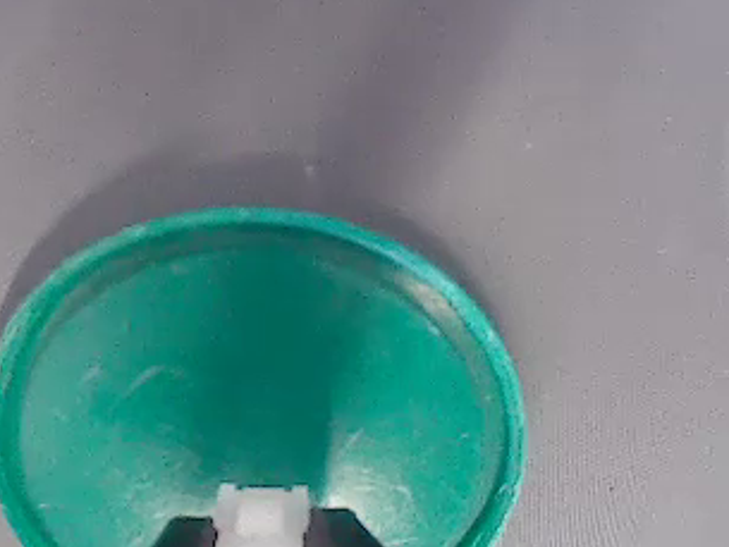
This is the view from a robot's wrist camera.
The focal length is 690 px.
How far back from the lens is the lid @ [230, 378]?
0.095 metres

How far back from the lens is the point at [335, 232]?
0.092 metres

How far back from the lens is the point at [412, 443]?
0.100 metres

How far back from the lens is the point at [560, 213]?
0.101 metres

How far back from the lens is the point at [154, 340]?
0.093 metres

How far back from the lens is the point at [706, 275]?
0.107 metres

